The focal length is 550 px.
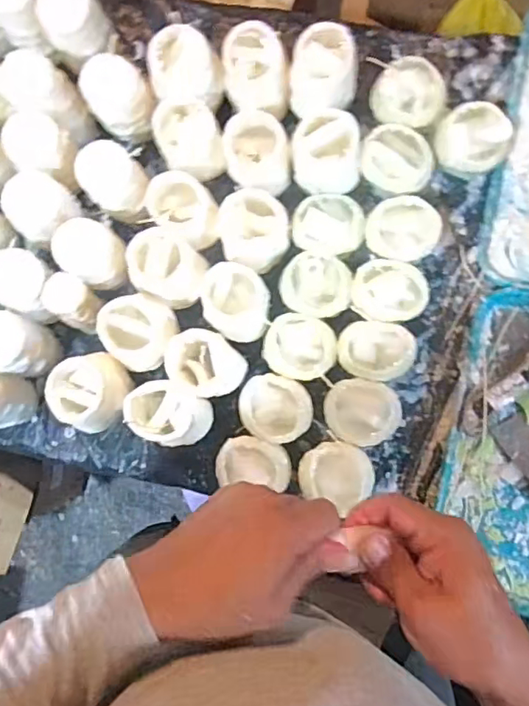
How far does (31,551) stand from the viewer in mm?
1311

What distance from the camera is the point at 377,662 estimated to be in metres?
0.334

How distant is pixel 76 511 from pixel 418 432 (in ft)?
3.206

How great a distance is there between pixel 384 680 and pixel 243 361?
356 millimetres

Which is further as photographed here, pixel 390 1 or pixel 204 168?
pixel 390 1

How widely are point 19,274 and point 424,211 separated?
43.3cm

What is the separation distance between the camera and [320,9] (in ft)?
4.711

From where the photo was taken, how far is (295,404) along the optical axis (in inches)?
22.99

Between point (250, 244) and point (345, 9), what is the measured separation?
2.864 ft

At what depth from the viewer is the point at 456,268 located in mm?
638

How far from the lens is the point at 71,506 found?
1310 mm

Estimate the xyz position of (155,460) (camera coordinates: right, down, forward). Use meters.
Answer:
(-0.129, 0.127, 0.652)

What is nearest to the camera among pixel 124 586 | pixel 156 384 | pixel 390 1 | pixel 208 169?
pixel 124 586

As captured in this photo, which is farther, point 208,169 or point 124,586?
point 208,169

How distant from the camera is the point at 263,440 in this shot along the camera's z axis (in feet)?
1.895

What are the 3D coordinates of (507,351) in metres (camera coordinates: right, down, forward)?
(0.273, -0.002, 0.621)

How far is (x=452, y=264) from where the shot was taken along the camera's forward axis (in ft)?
2.094

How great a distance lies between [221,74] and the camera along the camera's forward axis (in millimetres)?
603

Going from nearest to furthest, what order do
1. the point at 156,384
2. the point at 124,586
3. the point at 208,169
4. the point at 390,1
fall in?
the point at 124,586 → the point at 156,384 → the point at 208,169 → the point at 390,1

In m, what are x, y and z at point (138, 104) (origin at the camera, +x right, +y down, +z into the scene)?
(-0.139, -0.274, 0.607)

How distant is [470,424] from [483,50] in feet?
1.444

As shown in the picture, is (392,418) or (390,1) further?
(390,1)

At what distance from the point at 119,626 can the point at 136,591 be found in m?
0.019
